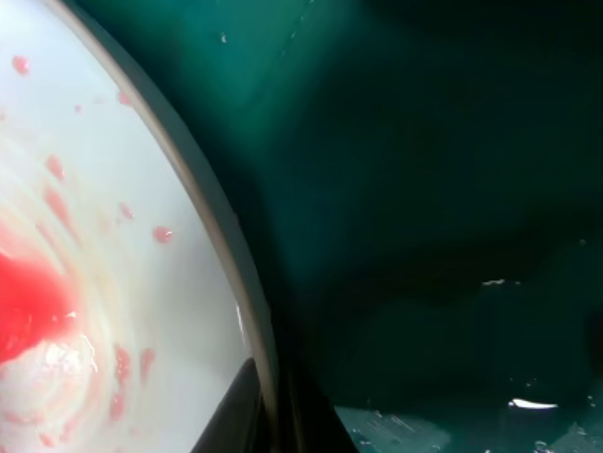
**Question:** Looking at this photo, what's the depth of the tray floor located at [477, 208]?
**Answer:** 8 centimeters

**Question:** The point at [32, 69] — depth?
**Answer:** 10 centimeters

**Question:** What is the distance between the camera and the point at [244, 319]?
**Answer:** 10 centimeters

**Question:** Which has the lower depth value, the point at [529, 228] or the point at [180, 284]?
**Answer:** the point at [529, 228]

